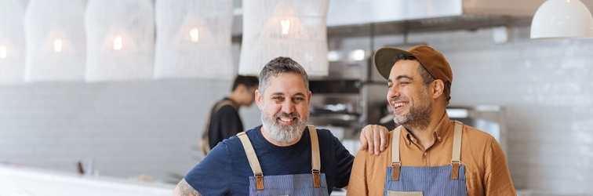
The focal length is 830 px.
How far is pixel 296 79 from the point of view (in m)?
2.91

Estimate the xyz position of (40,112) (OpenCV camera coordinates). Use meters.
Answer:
(-2.35, 0.13, 7.58)

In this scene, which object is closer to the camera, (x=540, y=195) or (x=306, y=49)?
(x=306, y=49)

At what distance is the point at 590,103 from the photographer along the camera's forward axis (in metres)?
6.09

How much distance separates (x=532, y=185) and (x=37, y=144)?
14.3ft

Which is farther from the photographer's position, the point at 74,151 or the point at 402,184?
the point at 74,151

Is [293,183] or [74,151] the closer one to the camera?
[293,183]

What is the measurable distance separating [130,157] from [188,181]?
17.3 ft

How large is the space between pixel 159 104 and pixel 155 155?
515 mm

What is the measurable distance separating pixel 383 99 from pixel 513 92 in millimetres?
1130

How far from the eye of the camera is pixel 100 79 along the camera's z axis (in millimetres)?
4754

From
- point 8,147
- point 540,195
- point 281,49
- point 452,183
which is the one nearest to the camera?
point 452,183

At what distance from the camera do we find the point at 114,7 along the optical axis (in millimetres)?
4703

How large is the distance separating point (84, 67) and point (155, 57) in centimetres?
74

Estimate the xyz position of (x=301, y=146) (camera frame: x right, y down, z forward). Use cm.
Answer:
(2, 18, 300)

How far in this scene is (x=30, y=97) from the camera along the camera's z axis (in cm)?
754

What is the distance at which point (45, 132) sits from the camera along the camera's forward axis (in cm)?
759

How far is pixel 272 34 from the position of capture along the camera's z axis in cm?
400

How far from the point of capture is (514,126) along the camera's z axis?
6551 millimetres

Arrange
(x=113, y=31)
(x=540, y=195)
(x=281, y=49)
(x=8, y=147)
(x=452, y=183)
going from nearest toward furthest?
(x=452, y=183) < (x=281, y=49) < (x=113, y=31) < (x=540, y=195) < (x=8, y=147)

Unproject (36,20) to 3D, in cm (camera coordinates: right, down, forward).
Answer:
(-158, -47, 503)

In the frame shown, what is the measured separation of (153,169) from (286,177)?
220 inches

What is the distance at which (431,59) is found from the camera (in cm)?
279
